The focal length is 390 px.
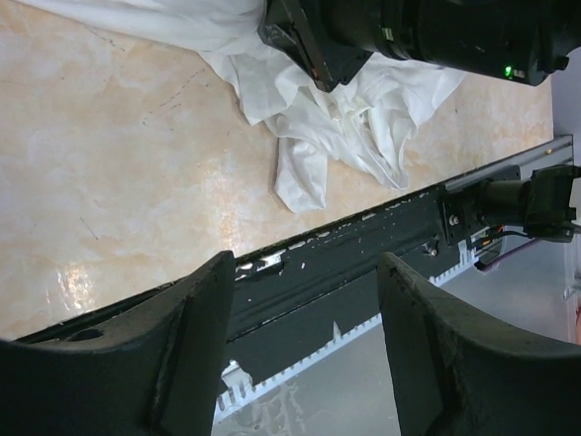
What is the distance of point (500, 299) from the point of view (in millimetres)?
600

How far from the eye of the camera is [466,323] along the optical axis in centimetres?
8.0

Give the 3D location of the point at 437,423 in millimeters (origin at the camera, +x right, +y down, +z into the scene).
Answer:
(31, 43, 81)

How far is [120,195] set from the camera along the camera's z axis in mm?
292

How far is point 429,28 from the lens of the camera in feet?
0.53

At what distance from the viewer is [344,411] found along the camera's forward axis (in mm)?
433

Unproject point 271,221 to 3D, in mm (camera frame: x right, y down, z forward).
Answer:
(-18, 3, 366)

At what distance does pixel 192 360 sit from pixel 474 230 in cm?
52.2

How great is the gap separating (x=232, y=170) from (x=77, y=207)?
12.2 centimetres

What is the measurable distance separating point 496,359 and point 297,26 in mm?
191

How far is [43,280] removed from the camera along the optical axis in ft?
0.89

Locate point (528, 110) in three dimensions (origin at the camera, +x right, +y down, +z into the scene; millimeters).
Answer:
(388, -176, 610)

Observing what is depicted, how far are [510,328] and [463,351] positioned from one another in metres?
0.02

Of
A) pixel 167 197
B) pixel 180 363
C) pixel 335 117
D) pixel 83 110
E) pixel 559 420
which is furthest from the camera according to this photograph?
pixel 335 117

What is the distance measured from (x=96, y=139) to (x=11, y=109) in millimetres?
51

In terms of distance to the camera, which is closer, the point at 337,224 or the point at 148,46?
the point at 148,46

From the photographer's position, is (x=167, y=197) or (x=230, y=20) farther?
(x=167, y=197)

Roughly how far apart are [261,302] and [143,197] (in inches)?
5.66

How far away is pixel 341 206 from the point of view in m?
0.41

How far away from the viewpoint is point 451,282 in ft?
1.73

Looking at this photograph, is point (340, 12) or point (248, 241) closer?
point (340, 12)

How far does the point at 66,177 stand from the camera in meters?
0.27

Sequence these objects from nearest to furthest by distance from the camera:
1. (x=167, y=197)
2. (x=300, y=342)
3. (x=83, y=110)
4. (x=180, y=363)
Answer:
(x=180, y=363)
(x=83, y=110)
(x=167, y=197)
(x=300, y=342)
